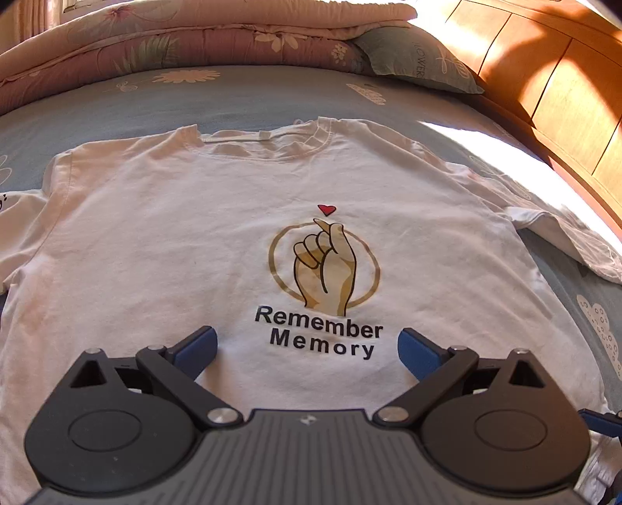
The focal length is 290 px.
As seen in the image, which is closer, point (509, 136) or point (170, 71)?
point (170, 71)

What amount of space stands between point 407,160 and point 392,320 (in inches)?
8.71

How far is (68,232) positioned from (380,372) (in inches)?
9.46

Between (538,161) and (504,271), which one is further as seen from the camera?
(538,161)

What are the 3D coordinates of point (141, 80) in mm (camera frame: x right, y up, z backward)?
(-354, 389, -453)

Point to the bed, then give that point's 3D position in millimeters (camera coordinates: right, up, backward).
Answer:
[241, 101], at (-103, 251, -394)

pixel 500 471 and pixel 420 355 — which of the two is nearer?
pixel 500 471

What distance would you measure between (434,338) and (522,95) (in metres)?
0.92

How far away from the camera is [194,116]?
1.102ft

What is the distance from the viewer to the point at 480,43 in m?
0.66

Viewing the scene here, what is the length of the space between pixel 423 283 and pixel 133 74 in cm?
76.0

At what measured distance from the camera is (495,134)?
1.943 feet

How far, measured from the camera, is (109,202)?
0.20m

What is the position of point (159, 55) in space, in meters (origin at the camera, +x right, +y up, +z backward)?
(-0.366, 0.511, -0.510)

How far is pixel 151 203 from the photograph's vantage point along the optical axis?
208mm

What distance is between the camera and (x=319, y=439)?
0.05 metres

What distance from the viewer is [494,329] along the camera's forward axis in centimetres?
17.9

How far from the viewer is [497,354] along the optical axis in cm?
16.4
